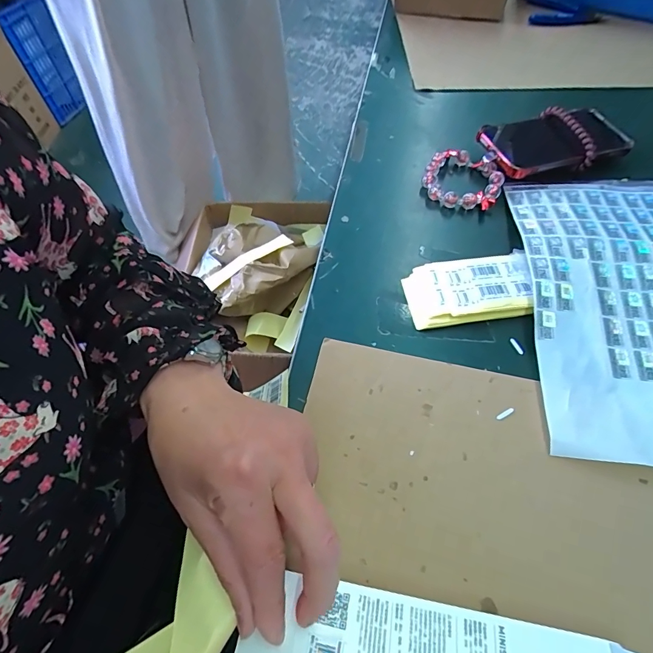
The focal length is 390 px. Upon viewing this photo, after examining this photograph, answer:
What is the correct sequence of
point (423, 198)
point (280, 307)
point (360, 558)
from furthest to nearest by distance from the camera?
point (280, 307)
point (423, 198)
point (360, 558)

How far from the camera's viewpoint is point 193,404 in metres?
0.227

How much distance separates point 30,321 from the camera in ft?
0.594

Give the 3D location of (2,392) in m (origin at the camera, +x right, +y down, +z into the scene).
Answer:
(-0.137, 0.028, 0.164)

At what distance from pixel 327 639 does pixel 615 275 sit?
354mm

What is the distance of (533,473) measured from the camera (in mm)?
273

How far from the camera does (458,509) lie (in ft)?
0.863

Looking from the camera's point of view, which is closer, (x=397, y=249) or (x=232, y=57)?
(x=397, y=249)

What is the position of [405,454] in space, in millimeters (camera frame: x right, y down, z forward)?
(57, 93, 281)

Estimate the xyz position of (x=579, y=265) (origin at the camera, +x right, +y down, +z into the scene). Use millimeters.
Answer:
(222, -54, 341)

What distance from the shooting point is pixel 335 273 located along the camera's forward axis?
367mm

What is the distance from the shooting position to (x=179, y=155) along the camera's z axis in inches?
37.06

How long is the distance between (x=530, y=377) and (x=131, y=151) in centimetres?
95.2

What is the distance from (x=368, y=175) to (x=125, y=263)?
277 millimetres

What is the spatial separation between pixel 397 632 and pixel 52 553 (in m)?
0.181

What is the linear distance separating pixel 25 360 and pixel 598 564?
0.344m

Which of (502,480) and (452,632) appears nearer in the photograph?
(452,632)

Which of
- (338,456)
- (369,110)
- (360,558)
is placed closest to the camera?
(360,558)

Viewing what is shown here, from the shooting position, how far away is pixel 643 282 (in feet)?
1.099

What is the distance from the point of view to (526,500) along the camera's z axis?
0.870 ft

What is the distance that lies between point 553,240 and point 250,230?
0.733m

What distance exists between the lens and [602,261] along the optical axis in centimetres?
34.4

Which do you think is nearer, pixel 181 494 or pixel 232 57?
pixel 181 494
